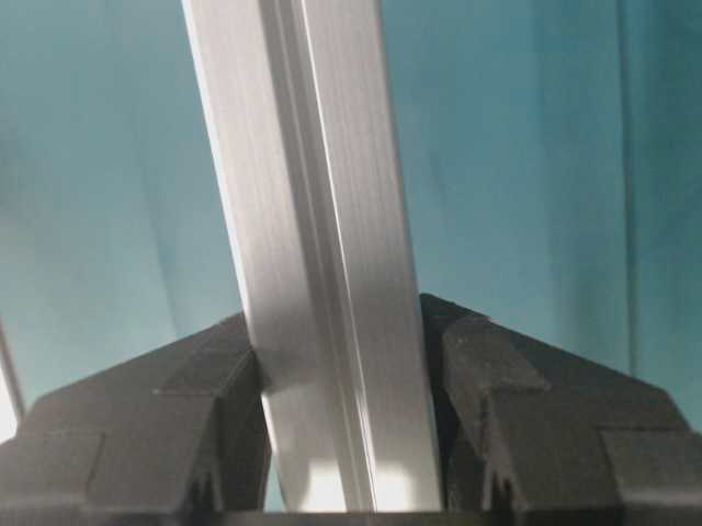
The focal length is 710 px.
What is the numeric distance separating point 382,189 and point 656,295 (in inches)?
17.41

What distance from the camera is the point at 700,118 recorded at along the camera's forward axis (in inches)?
18.55

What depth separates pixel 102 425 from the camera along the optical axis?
0.272 feet

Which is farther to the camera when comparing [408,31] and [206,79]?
[408,31]

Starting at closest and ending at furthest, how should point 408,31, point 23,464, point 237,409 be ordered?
point 23,464 < point 237,409 < point 408,31

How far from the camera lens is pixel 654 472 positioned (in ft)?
0.253

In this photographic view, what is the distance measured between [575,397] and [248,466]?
0.059 meters

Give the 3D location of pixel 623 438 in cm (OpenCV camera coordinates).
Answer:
(3.1, 1.8, 7.9)

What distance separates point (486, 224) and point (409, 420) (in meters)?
0.381

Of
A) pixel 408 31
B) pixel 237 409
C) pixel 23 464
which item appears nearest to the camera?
pixel 23 464

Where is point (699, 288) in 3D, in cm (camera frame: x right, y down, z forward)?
(25.1, 1.1, 50.6)

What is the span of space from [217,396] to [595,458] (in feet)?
0.159

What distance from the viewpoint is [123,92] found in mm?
477

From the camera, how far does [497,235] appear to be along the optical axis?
502 mm

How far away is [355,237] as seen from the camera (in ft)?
0.417

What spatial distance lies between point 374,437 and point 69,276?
426 mm

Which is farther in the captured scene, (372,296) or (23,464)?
(372,296)

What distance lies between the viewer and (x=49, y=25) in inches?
18.19

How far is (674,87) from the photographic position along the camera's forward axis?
467mm

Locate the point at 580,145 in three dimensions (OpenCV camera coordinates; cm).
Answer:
(15.8, -8.7, 48.2)

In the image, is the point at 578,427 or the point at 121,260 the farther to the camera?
the point at 121,260

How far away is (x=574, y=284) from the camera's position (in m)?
0.510

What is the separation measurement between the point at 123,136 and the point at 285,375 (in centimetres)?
39.5
